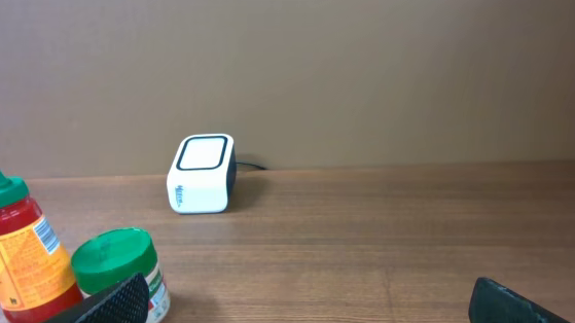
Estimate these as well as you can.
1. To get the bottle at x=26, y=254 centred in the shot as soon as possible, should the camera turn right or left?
left
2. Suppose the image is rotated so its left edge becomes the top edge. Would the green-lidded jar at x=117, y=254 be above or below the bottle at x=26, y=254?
below
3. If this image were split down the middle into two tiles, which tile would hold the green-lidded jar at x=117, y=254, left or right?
left
